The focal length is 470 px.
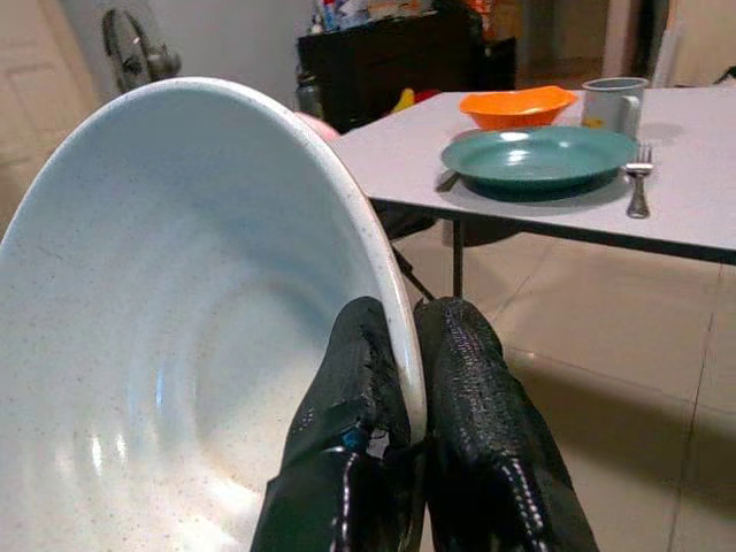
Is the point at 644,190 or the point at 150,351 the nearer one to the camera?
the point at 150,351

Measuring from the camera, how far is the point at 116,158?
0.131m

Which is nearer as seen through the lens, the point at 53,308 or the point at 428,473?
the point at 428,473

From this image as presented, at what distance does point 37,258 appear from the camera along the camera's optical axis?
5.74 inches

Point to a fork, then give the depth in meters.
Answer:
(638,190), 0.530 meters

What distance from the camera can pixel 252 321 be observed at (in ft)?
0.463

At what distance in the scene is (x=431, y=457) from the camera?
6.5cm

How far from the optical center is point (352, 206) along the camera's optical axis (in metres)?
0.078

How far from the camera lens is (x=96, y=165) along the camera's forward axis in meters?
0.134

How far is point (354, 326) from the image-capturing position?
0.075m

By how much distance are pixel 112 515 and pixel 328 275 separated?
0.331 feet

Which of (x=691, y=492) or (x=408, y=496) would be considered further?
(x=691, y=492)

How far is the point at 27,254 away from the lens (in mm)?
145

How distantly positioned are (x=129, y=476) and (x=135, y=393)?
0.025 meters

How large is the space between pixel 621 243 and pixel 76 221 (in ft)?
1.548

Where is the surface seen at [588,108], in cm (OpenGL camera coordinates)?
(32.2, 23.6, -67.5)

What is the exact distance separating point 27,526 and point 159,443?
4.4 centimetres

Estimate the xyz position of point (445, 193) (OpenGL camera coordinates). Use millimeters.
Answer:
(106, 104, -625)
